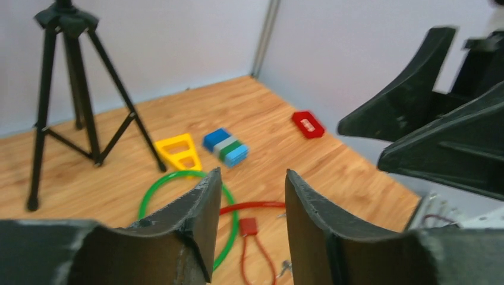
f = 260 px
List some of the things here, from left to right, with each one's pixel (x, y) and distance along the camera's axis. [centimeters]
1. black tripod: [62, 16], 31.6 cm
2. yellow plastic triangle: [179, 150], 61.4 cm
3. red block: [248, 226], 49.2 cm
4. red cord: [262, 204], 54.8 cm
5. red block: [306, 123], 80.8 cm

